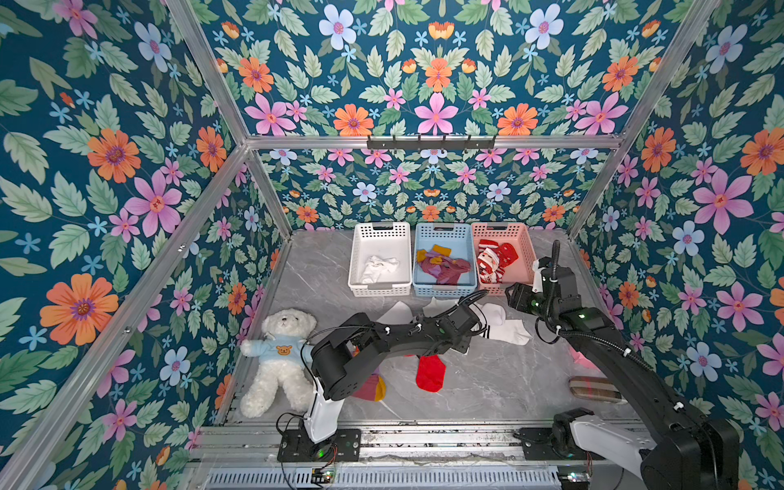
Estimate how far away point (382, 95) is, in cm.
84.9
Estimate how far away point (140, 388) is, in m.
0.618
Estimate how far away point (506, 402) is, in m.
0.819
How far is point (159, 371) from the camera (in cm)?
67.0
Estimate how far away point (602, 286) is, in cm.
109.2
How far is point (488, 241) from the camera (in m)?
1.174
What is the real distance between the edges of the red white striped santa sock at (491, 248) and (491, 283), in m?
0.121
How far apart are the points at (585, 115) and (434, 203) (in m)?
0.554
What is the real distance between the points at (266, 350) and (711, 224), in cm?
114.6
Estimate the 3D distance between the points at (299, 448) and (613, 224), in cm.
116.7
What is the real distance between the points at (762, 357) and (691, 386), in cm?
19.5
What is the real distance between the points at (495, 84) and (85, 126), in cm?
89.3
